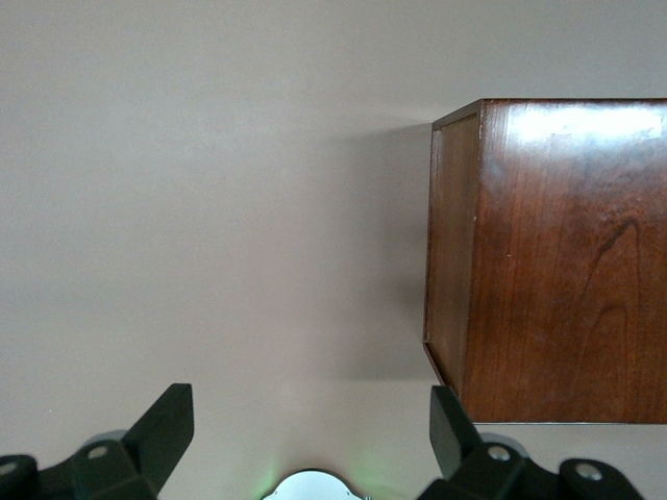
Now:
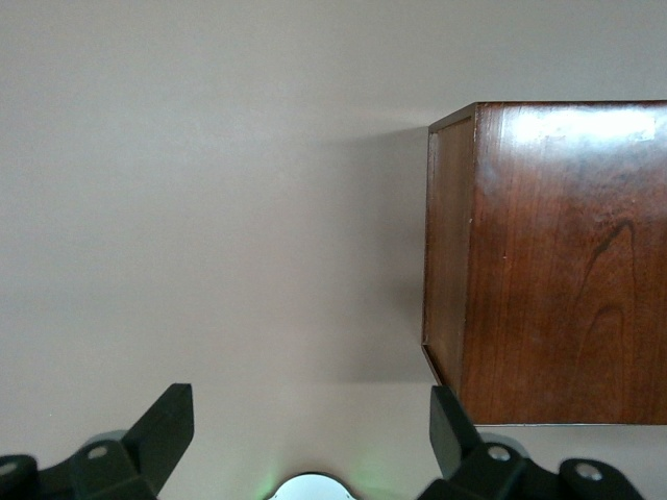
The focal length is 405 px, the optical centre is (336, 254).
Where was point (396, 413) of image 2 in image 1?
[397, 410]
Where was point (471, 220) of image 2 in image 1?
[475, 218]
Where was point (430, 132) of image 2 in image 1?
[434, 129]
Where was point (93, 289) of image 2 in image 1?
[93, 284]
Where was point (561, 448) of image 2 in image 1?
[561, 447]
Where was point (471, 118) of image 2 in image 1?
[476, 115]
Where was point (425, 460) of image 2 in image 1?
[426, 459]
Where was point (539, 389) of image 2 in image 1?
[541, 387]
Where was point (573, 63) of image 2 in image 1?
[578, 60]
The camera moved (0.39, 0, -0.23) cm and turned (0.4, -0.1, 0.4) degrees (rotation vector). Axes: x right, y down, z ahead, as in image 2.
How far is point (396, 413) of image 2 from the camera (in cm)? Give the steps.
In image 1: (397, 410)
Lens distortion: small
With the camera's turn undone = (397, 410) rotated by (-0.4, 0.1, -0.4) degrees = (399, 413)
Shift in x = 399 − 396 = 3 px, too small to triangulate
Estimated depth ≈ 67.5 cm
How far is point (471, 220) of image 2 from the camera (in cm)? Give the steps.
In image 1: (475, 218)
Lens distortion: small
With the camera's turn undone = (475, 218) rotated by (-0.4, 0.1, -0.4) degrees = (475, 220)
Shift in x = 475 − 471 = 4 px, too small to triangulate
Estimated depth ≈ 40.1 cm
